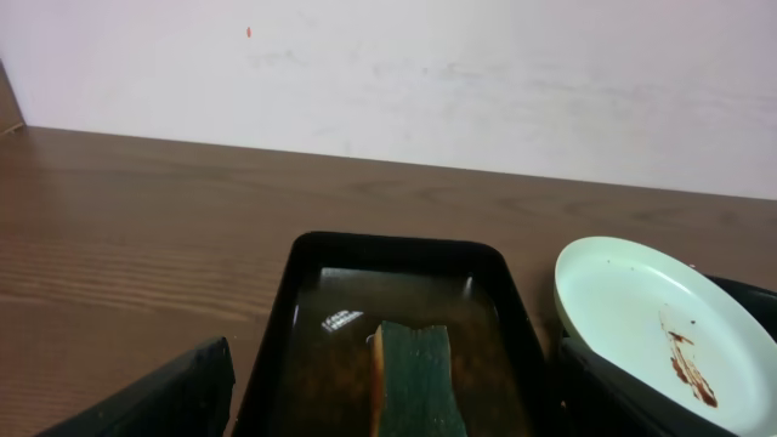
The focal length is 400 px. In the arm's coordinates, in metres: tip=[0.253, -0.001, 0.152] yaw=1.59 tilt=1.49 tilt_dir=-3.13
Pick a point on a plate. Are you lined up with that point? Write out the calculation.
Plate: at (653, 317)
Where the gripper would land if lowered straight down: below the picture
Gap right in the picture ≈ 0.245 m
Gap up in the picture ≈ 0.181 m
Picture right, in the arm's axes = (cos(yaw), sin(yaw)) = (cos(1.59), sin(1.59)) = (-0.019, 1.000)
Picture up, in the arm's axes = (-sin(yaw), cos(yaw)) = (-1.000, -0.019)
Move = gap right × picture right + gap up × picture up = 0.245 × (-0.019, 1.000) + 0.181 × (-1.000, -0.019) = (-0.186, 0.242) m
New position = tip + move = (0.253, -0.001) + (-0.186, 0.242) = (0.067, 0.241) m
Distance to move = √((-0.186)² + 0.242²) = 0.305 m
Lined up (within 0.02 m)? 0.305 ≥ 0.02, so no
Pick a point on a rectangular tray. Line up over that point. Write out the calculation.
Rectangular tray: at (362, 279)
Where the gripper would land if lowered straight down: below the picture
Gap right in the picture ≈ -0.009 m
Gap up in the picture ≈ 0.220 m
Picture right, in the arm's axes = (cos(yaw), sin(yaw)) = (cos(1.59), sin(1.59)) = (-0.019, 1.000)
Picture up, in the arm's axes = (-sin(yaw), cos(yaw)) = (-1.000, -0.019)
Move = gap right × picture right + gap up × picture up = -0.009 × (-0.019, 1.000) + 0.220 × (-1.000, -0.019) = (-0.220, -0.013) m
New position = tip + move = (0.253, -0.001) + (-0.220, -0.013) = (0.033, -0.014) m
Distance to move = √((-0.220)² + (-0.013)²) = 0.220 m
Lined up before the move (within 0.02 m)? 0.220 ≥ 0.02, so no
